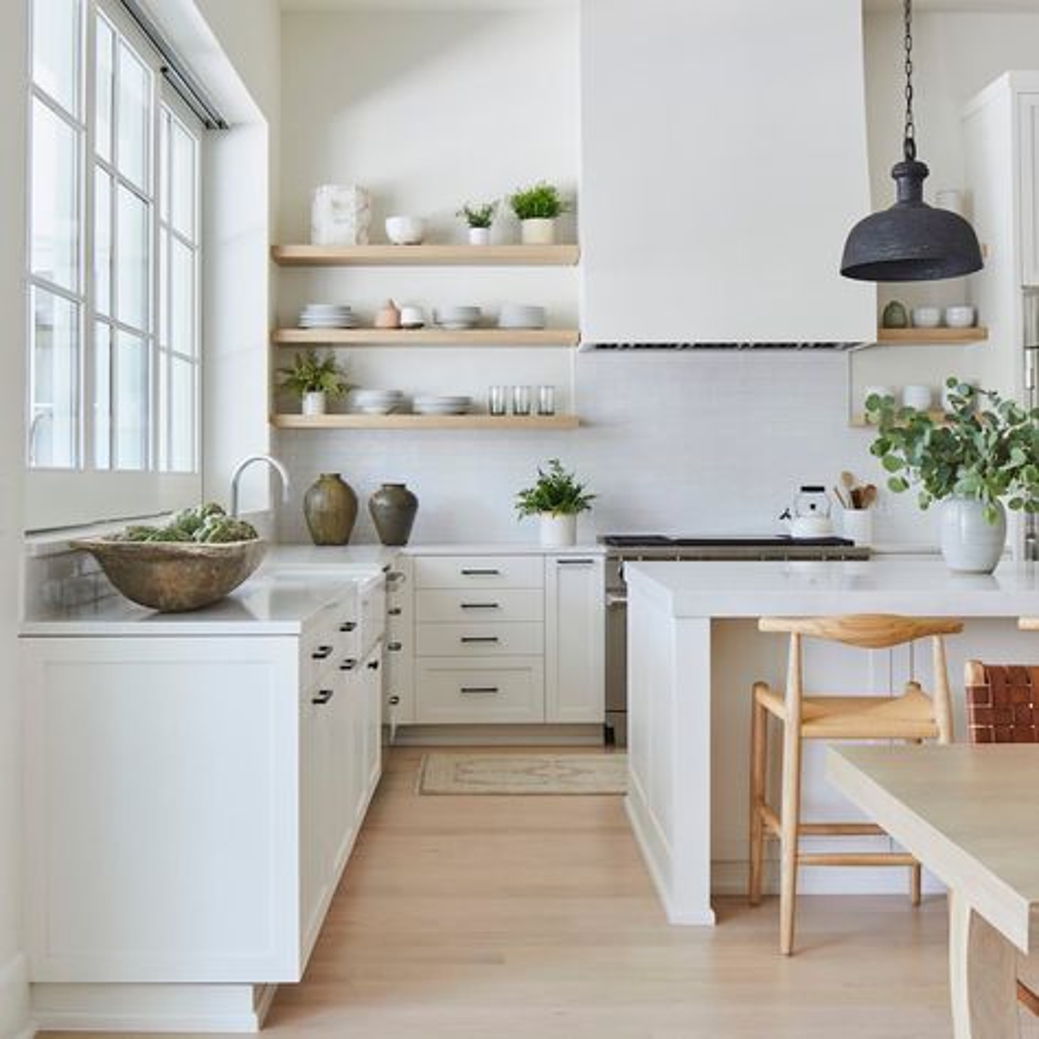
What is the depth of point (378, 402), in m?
5.57
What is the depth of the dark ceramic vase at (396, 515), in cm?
544.9
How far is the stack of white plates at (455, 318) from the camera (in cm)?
556.2
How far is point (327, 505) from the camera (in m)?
5.43
